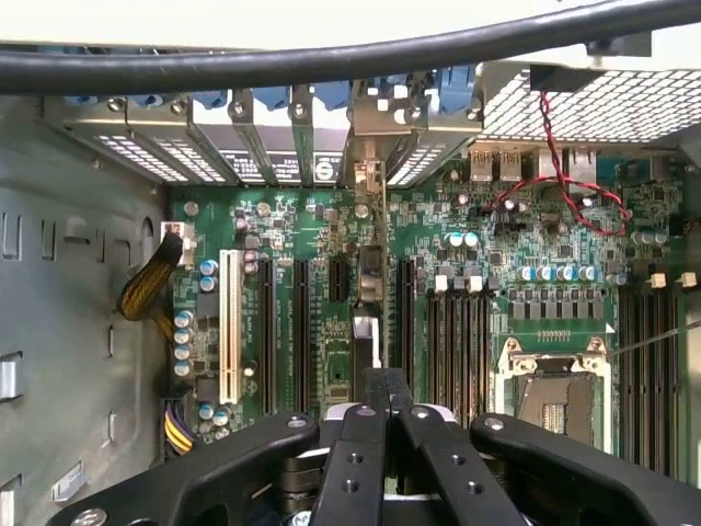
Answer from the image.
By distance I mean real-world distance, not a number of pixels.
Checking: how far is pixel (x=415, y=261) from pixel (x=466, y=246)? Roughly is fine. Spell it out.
three centimetres

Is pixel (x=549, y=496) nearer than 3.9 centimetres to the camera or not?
nope

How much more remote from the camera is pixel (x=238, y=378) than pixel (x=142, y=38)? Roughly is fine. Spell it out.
fourteen centimetres

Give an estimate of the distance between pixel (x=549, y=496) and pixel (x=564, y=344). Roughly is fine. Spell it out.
twenty centimetres

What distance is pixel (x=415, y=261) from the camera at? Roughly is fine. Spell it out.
twenty-six centimetres

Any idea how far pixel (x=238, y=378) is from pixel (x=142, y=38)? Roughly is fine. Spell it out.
eighteen centimetres

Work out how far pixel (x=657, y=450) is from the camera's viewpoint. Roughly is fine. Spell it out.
twenty-seven centimetres

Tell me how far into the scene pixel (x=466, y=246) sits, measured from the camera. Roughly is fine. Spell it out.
twenty-six centimetres

